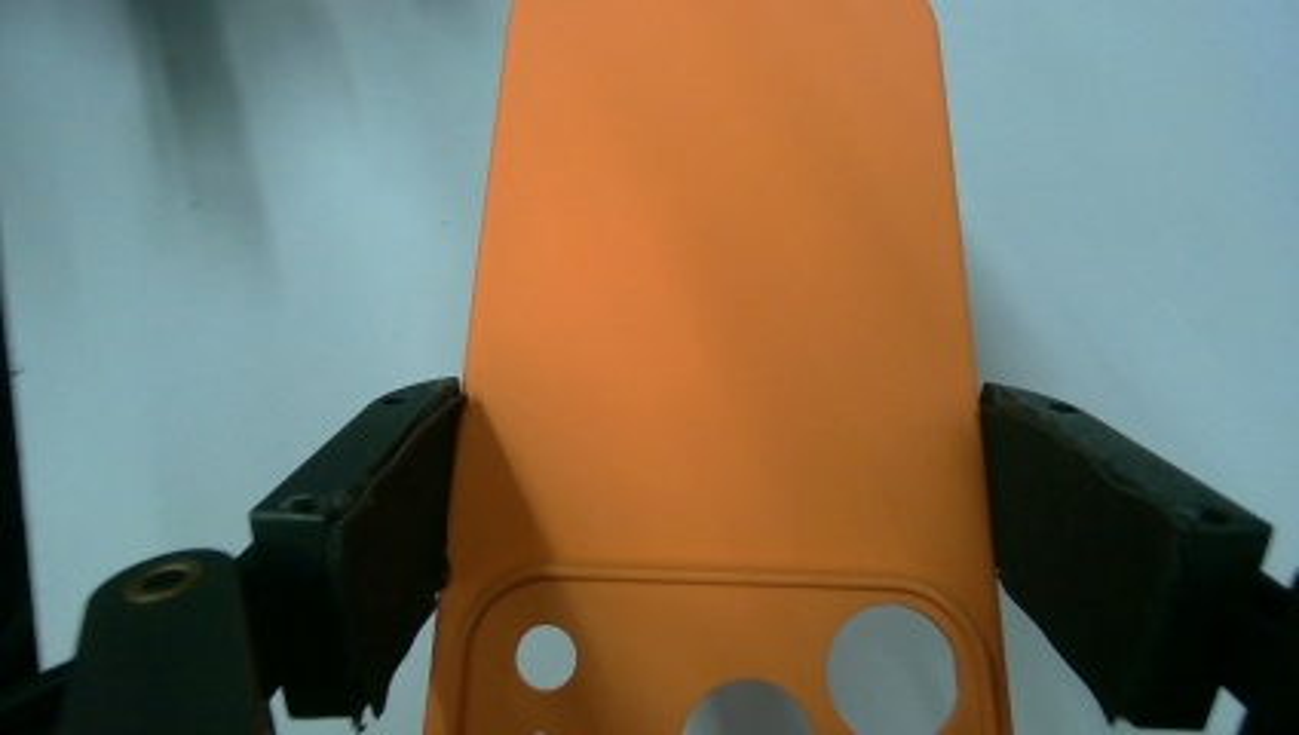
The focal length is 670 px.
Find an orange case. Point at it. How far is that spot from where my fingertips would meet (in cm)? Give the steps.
Where the fingertips would meet: pixel (702, 406), depth ≈ 11.2 cm
Orange case: pixel (718, 467), depth ≈ 8.1 cm
Forward = object depth − fingertip depth = 8.1 − 11.2 = -3.1 cm
Right of the fingertips ≈ 0.0 cm
Down from the fingertips ≈ 0.6 cm
Distance = √(forward² + right² + down²) = √((-3.1)² + 0.0² + 0.6²) = 3.2 cm
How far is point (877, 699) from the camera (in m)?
0.151
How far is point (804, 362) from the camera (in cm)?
8.5
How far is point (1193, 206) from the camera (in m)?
0.190
